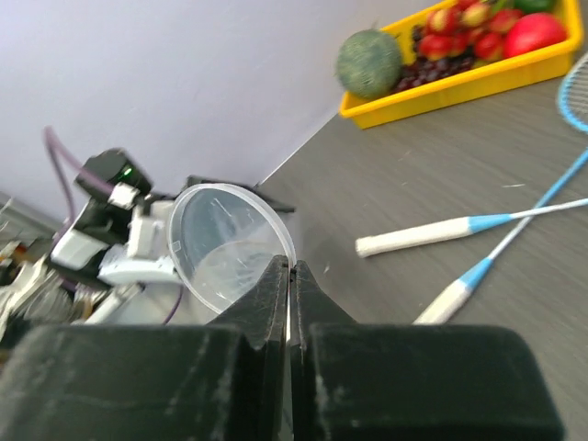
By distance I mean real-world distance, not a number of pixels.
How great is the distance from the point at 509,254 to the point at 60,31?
2.543ft

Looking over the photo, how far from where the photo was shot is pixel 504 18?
21.59 inches

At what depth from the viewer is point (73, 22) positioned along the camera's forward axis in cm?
60.8

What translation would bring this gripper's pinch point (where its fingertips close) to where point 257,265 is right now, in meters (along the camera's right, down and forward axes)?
(-0.016, 0.005, 0.033)

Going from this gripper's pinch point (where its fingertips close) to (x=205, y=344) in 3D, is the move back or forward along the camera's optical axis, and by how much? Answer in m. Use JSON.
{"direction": "back", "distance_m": 0.116}

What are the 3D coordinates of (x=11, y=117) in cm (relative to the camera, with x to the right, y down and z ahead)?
(-51.6, -18.7, 64.7)

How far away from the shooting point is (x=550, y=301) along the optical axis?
1.258 feet

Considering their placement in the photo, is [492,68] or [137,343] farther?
[492,68]

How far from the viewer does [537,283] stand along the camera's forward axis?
1.310 feet

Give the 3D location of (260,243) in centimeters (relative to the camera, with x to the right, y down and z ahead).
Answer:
(-1.8, 1.2, 18.2)

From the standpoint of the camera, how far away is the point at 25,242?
29.12 inches

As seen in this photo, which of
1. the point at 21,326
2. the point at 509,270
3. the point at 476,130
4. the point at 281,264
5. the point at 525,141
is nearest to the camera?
the point at 281,264

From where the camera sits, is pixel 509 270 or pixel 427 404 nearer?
pixel 427 404

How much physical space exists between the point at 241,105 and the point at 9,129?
43.8 centimetres

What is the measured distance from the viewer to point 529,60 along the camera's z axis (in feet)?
1.634

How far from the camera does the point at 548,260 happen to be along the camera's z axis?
0.406m

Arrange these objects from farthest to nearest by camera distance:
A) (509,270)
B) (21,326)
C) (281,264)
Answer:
(21,326), (509,270), (281,264)

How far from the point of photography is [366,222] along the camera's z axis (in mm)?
591

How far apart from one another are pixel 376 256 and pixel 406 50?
0.454 m

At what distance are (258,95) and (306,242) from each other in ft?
1.199

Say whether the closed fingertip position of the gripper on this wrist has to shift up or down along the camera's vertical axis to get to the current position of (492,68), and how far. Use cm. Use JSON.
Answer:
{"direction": "up", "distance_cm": 24.1}

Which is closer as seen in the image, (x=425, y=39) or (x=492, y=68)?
(x=492, y=68)

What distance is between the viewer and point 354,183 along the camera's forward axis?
0.656m

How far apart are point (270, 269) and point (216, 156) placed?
75.7 centimetres

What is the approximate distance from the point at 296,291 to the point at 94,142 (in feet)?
2.509

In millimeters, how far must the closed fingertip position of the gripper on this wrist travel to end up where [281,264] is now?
21

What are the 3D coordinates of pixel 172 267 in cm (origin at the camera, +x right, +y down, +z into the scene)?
(-19.6, 7.6, 57.1)
